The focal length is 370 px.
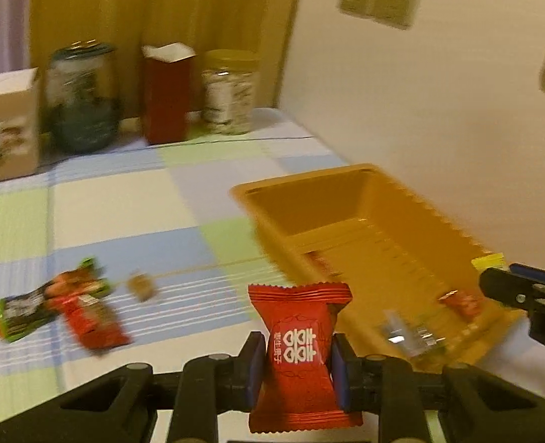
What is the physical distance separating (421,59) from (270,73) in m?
0.375

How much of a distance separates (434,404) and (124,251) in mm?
358

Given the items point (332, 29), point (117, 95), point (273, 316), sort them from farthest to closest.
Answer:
point (332, 29)
point (117, 95)
point (273, 316)

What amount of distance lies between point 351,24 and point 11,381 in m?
0.664

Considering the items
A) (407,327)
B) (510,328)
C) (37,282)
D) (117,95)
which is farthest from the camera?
(117,95)

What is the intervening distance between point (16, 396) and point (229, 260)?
250mm

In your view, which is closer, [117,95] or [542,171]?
[542,171]

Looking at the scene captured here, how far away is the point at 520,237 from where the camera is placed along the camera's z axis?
37.4 centimetres

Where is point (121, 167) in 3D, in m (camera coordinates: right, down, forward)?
(-0.221, -0.081, 0.515)

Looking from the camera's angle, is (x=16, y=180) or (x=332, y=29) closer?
(x=16, y=180)

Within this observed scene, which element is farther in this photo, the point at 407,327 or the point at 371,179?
the point at 371,179

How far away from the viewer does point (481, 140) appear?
0.404 meters

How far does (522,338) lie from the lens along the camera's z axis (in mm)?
341

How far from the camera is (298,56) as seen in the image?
714 millimetres

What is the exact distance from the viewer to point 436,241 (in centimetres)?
40.8

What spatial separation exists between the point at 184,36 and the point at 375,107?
1.208 ft

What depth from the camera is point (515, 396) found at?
0.220ft

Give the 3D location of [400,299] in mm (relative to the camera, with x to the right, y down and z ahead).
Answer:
(136, 81, 376)

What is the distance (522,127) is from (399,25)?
0.242 metres

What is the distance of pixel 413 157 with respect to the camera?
0.507m

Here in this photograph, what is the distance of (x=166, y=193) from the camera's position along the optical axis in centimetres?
47.8

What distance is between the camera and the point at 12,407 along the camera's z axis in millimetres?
213

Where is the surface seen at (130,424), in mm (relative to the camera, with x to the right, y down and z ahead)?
(-32, 43, 69)
